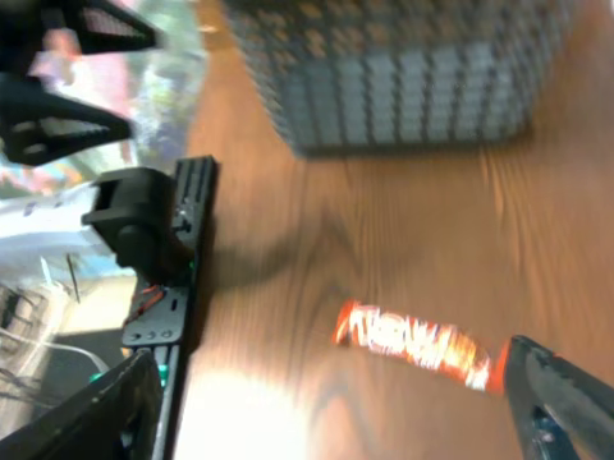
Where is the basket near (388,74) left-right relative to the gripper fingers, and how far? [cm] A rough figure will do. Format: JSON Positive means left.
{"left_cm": -7}
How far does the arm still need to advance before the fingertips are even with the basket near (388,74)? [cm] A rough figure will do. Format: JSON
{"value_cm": 43}
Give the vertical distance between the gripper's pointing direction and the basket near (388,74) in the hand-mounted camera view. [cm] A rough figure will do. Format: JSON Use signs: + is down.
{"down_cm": -3}
